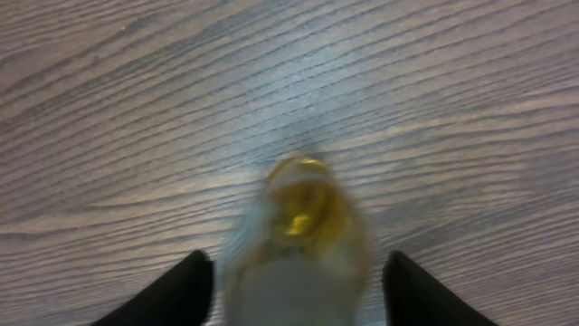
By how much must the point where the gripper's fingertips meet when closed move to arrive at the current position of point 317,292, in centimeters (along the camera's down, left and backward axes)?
(5.8, -2.1, -11.4)

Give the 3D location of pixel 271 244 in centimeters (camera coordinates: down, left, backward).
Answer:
(5.7, 1.3, -20.9)

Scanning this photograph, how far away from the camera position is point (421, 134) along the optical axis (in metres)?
0.205

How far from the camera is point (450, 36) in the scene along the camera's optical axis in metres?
0.201

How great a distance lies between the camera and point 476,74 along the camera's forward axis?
0.661ft

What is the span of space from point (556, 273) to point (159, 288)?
0.263 meters

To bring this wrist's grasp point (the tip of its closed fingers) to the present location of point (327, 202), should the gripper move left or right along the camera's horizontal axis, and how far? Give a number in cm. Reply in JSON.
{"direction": "right", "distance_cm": 2.7}

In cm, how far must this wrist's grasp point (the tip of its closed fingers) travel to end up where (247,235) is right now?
12.2

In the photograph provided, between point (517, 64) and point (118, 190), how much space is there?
295mm

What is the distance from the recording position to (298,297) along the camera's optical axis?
0.210m

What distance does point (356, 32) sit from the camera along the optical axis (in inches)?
7.99

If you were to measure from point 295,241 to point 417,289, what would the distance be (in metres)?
0.142

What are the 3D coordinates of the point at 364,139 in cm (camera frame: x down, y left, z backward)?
(-1.7, -5.2, -20.6)

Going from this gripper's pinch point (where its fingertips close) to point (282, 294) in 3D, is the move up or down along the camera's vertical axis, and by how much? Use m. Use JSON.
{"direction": "down", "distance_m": 0.060}

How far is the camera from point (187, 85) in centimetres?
20.9

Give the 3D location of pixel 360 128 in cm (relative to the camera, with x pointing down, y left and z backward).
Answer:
(-2.5, -4.9, -20.6)

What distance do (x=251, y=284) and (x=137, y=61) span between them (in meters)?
0.181

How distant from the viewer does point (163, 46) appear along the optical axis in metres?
0.208

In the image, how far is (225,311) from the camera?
214 millimetres

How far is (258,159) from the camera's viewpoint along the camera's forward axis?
0.688ft

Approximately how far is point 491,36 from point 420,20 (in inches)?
1.97

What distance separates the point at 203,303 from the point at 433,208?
0.174 metres
